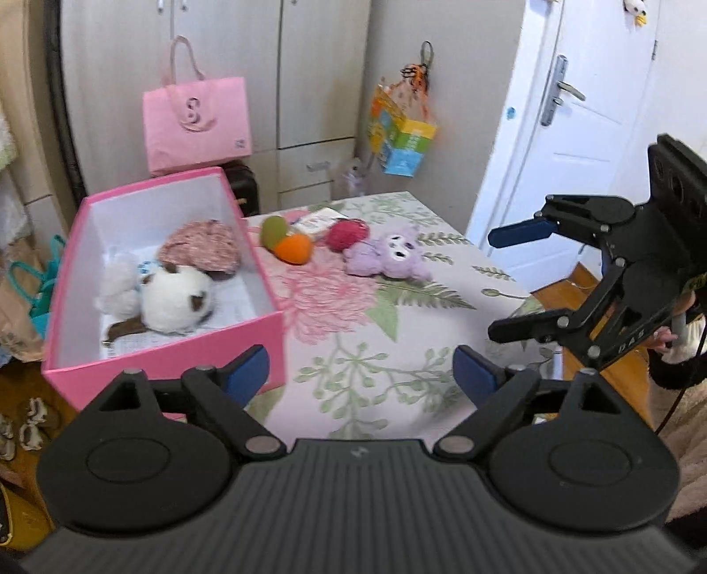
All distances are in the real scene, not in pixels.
From the point at [163, 364] to the point at [421, 413] it is 236 mm.
The actual distance between the point at [315, 394] and the point at [220, 289] is close to 182 mm.
The point at [421, 413] is at a depth of 298 mm.
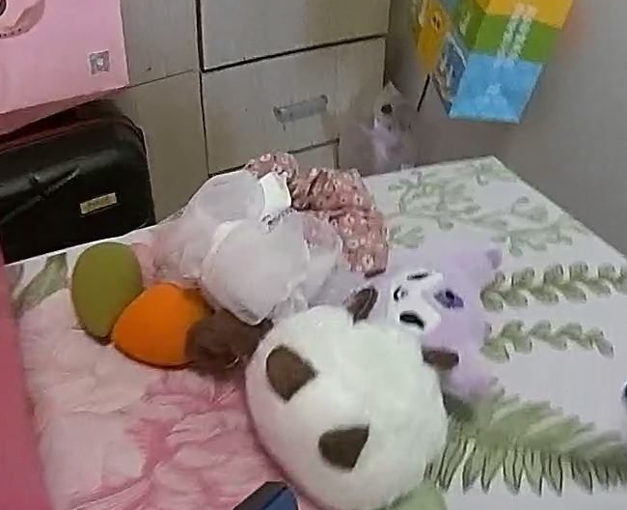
From the point at [173, 337] to the point at [16, 59] it is 634 mm.
The actual distance between the point at [160, 385] and the point at [282, 377] is close to 108 mm.
The point at [523, 98] is at a depth of 881 mm.
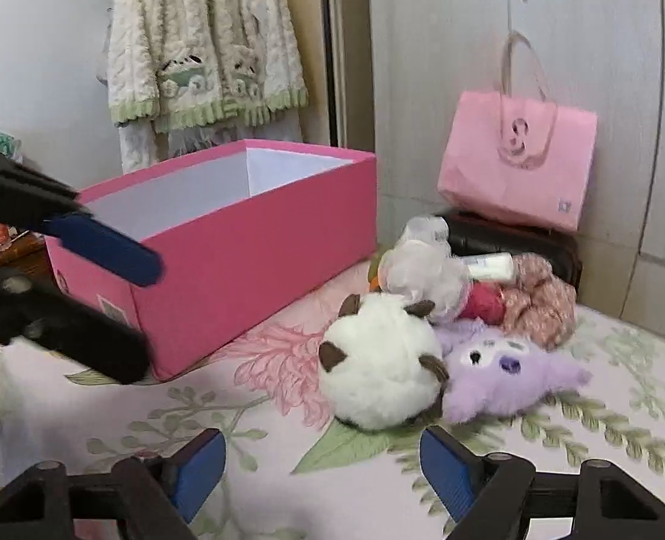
From the point at [228, 11] to the point at [478, 336] it is 1157 mm.
The actual distance between the point at [69, 83] and the point at [305, 292] is close to 1483 mm.
The point at [228, 11] is at a depth of 1074 mm.
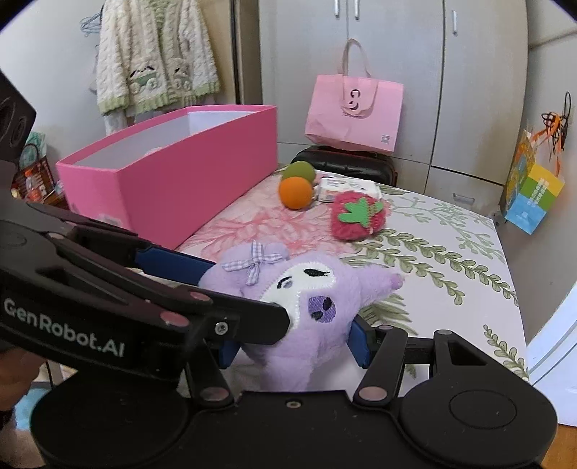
From the point at [139, 61] to the point at [118, 191] it is 972 mm.
The actual distance between the point at [429, 160] and the point at [254, 75] is close to 909 mm.
The point at [254, 75] is at a depth of 1096 mm.
